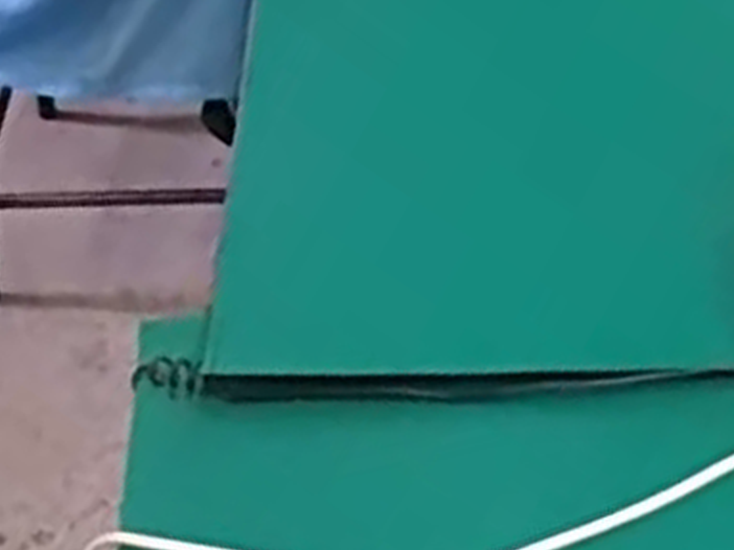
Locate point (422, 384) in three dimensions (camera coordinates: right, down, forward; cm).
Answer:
(1.9, 3.7, 48.8)

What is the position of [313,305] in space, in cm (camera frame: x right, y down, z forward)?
(-2.4, 1.5, 67.0)

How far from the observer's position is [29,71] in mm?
1501

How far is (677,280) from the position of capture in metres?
0.706

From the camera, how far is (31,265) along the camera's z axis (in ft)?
5.482

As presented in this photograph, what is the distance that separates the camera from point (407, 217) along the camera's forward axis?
2.283 ft

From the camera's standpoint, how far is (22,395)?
161.7 centimetres

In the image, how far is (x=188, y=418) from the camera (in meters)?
0.491

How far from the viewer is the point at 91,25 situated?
1.375m

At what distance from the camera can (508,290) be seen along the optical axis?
69.6 centimetres

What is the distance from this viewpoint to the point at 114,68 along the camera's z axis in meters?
1.403

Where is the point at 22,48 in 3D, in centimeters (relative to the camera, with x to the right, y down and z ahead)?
(-33.8, -21.9, 147.4)

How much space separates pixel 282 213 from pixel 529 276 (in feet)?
0.413
